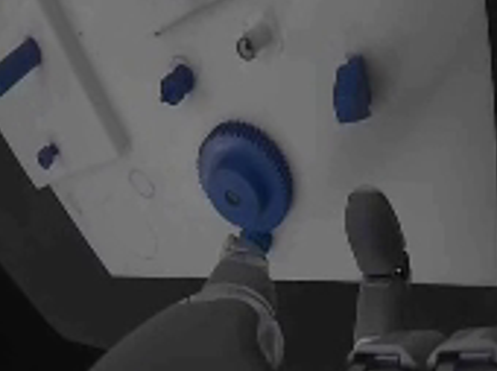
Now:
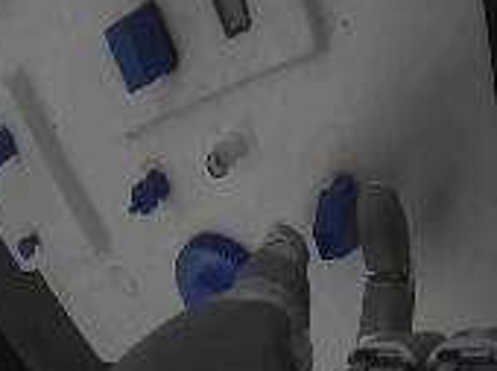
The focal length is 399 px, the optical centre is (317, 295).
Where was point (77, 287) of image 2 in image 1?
[92, 197]
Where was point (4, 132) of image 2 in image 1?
[29, 43]
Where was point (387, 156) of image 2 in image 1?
[394, 39]
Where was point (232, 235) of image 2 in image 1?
[253, 121]
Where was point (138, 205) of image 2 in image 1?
[167, 96]
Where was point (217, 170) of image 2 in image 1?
[246, 53]
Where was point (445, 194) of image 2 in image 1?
[444, 71]
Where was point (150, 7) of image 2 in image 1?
out of view
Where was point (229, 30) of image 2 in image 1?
out of view
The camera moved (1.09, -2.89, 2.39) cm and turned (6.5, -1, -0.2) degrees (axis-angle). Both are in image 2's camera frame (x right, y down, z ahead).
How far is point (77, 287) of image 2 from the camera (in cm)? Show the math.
Same point in image 1: (92, 197)
Lens distortion: too large to triangulate
Estimated depth ≈ 30.9 cm
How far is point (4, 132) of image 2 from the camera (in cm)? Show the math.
Same point in image 1: (29, 43)
Lens distortion: too large to triangulate
Estimated depth ≈ 19.4 cm
